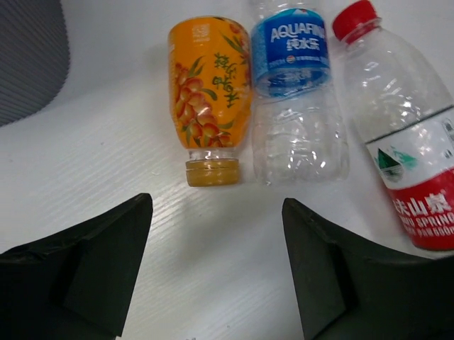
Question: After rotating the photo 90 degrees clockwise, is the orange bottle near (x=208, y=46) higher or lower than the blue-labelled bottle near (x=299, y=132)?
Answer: Higher

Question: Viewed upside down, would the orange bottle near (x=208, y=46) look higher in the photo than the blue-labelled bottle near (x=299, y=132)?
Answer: No

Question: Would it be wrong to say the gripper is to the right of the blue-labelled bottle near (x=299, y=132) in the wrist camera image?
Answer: Yes

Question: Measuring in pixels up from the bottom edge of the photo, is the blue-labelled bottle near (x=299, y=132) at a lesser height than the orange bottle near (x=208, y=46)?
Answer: Yes

